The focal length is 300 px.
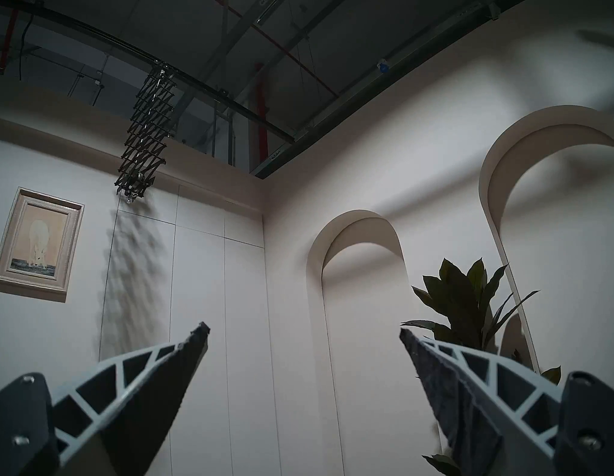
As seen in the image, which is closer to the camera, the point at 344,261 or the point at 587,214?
the point at 587,214

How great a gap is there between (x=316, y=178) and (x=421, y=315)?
1.343 metres

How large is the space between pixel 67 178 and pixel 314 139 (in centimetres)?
184.1

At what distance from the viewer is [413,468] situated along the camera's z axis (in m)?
1.441

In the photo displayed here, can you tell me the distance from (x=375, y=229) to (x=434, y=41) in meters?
1.353

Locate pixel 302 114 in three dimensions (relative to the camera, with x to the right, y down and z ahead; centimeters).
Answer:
(-7.9, -187.7, 445.2)

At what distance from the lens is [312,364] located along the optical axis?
76.39 inches

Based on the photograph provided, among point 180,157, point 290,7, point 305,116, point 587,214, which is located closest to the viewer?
point 587,214

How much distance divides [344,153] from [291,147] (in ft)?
1.839

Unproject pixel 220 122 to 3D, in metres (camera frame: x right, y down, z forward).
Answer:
(-1.371, -1.827, 4.598)

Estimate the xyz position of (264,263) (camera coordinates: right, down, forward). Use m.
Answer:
(-0.376, 0.218, 2.536)

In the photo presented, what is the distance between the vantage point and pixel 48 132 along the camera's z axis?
5.240ft

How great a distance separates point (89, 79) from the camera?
3467mm

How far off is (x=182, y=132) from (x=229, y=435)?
4.189m

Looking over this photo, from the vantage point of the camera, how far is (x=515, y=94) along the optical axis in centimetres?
143.5

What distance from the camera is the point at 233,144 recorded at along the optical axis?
166.82 inches

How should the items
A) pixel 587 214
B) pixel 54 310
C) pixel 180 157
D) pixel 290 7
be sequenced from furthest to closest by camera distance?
pixel 290 7 → pixel 180 157 → pixel 54 310 → pixel 587 214

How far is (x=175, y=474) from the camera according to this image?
1.399 m

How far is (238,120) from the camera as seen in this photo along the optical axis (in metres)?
4.363

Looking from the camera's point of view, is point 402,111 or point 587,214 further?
point 402,111

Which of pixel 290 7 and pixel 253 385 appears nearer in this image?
pixel 253 385

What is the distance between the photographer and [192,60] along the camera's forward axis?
340.8 cm

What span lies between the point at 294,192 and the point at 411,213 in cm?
114.3
